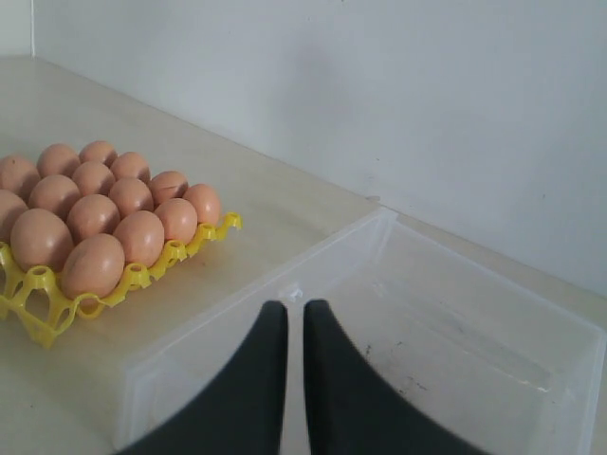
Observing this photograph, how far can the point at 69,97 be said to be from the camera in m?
0.81

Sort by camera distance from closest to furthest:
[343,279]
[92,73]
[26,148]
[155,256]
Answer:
1. [155,256]
2. [343,279]
3. [26,148]
4. [92,73]

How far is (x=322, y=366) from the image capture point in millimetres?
86

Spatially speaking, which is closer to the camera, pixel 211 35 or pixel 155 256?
pixel 155 256

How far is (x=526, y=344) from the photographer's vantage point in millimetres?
477

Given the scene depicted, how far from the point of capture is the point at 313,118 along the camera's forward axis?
0.73 meters

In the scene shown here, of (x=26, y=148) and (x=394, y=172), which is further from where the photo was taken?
(x=394, y=172)

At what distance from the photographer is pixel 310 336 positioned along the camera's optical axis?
9.8cm

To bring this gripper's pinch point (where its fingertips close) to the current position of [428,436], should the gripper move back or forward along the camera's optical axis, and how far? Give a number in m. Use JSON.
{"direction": "back", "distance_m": 0.056}

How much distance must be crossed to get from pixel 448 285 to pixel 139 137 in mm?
499

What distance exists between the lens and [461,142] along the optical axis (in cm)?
63.3

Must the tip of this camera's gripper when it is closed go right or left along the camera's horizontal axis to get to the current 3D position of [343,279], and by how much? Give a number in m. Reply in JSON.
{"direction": "right", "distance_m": 0.046}

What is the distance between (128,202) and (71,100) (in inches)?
18.51

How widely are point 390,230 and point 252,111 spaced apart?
356 mm

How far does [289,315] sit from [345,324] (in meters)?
0.05

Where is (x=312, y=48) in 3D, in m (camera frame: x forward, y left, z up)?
(0.688, -0.015, 0.234)

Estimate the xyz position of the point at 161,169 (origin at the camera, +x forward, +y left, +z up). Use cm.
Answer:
(64.3, 19.2, 5.4)

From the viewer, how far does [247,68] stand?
75.5 cm

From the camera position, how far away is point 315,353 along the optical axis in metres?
0.09

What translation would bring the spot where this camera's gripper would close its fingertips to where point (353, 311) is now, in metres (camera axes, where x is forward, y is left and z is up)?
(0.339, -0.051, -0.070)

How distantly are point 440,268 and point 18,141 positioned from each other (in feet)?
1.81

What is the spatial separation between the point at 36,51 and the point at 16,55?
0.05 meters

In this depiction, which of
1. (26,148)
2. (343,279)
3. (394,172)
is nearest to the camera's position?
(343,279)

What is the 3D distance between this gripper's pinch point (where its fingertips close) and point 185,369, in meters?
0.26

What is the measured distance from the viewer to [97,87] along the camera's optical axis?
0.89m

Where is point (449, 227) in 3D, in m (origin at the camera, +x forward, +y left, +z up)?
(0.684, -0.215, -0.029)
